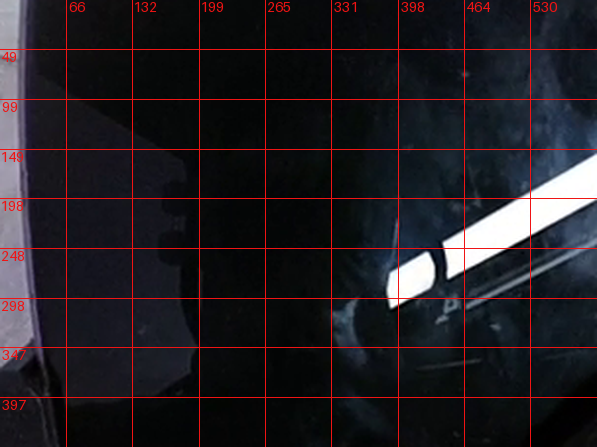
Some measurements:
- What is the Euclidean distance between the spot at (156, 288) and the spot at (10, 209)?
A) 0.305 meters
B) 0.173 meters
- A
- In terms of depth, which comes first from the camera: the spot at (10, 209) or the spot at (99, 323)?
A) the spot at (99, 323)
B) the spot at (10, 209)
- A
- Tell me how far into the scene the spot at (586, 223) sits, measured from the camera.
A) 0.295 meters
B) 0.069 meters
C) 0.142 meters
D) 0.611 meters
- B
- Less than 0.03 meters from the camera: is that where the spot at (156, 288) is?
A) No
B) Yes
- A
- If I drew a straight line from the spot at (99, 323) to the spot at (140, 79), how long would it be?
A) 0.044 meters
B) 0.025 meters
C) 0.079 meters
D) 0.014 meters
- B
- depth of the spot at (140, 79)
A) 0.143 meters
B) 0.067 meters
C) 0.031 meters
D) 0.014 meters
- B
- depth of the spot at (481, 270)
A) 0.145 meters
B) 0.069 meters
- B
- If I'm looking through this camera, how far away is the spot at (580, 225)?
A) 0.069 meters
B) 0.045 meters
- A
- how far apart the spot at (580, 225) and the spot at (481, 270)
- 0.012 meters
